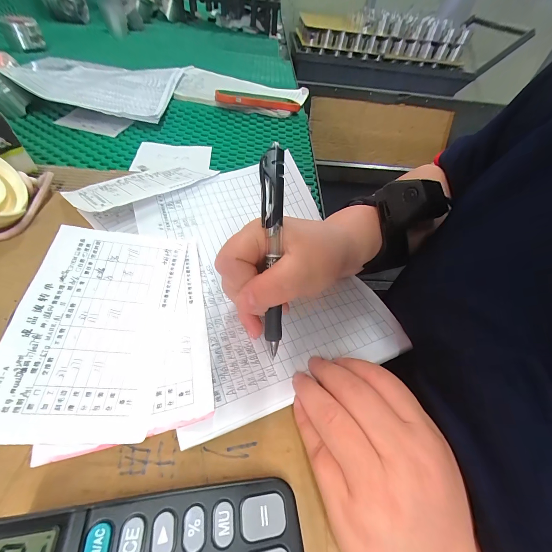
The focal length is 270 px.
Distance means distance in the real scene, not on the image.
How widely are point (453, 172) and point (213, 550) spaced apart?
0.341 m

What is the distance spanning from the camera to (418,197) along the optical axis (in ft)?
0.646

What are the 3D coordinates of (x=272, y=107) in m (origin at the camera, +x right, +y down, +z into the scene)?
(-0.007, -0.318, 0.505)

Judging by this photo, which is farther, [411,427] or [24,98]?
[24,98]

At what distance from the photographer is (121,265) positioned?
0.695ft

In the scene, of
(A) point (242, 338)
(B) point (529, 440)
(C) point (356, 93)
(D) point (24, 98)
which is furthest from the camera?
(C) point (356, 93)

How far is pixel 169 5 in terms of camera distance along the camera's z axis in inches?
50.22

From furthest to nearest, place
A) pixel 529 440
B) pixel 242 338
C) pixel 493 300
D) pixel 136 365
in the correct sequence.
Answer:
1. pixel 242 338
2. pixel 136 365
3. pixel 493 300
4. pixel 529 440

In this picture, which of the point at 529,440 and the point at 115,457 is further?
the point at 115,457

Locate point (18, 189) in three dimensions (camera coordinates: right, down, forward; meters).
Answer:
(-0.265, -0.089, 0.275)

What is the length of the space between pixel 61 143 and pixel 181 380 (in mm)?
426

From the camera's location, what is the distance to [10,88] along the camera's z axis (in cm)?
42.4

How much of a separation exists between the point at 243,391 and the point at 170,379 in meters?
0.050

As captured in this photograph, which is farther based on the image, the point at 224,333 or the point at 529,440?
the point at 224,333

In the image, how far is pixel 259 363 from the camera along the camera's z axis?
0.198 m

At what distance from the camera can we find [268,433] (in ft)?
0.582

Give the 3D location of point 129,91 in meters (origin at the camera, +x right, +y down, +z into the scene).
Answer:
(-0.265, -0.333, 0.482)

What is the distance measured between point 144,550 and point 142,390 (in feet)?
0.254

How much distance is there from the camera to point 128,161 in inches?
15.01

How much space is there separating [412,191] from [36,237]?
345 mm

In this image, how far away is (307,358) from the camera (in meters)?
0.204

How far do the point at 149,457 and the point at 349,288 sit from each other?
201 millimetres

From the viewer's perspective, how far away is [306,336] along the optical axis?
0.215 m
